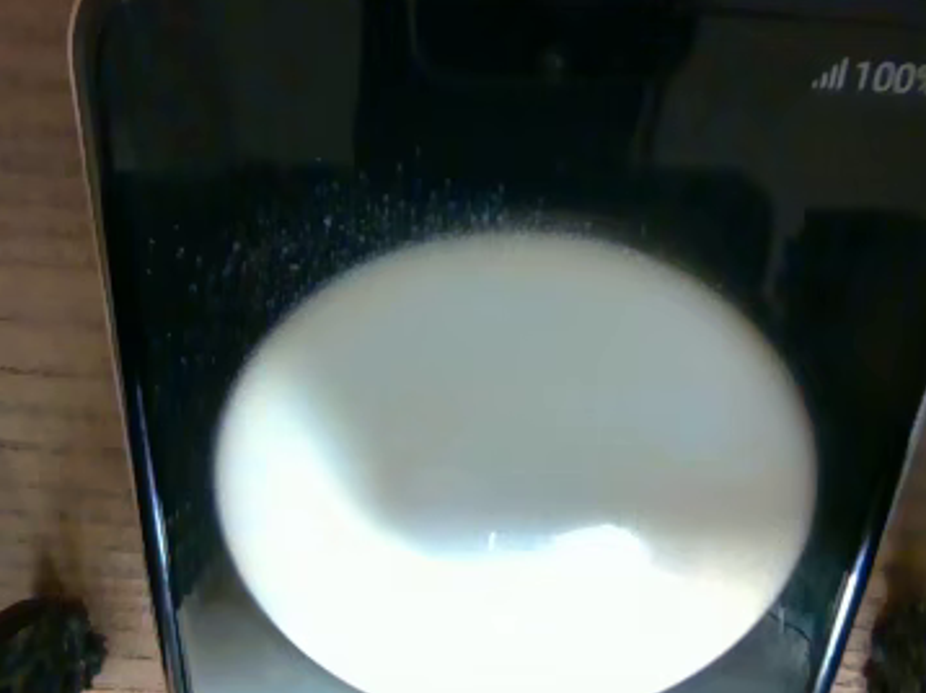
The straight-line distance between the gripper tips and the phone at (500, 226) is 5 centimeters.
